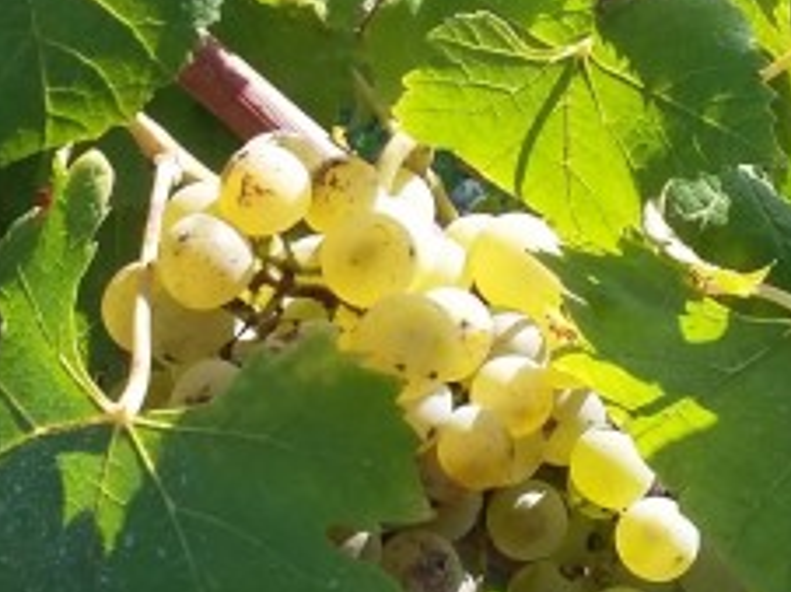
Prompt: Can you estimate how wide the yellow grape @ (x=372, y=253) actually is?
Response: About 1.7 centimeters.

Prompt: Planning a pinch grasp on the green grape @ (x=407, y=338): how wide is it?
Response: Somewhere near 1.7 centimeters.

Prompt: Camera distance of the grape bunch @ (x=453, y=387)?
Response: It's 60.3 centimeters away.

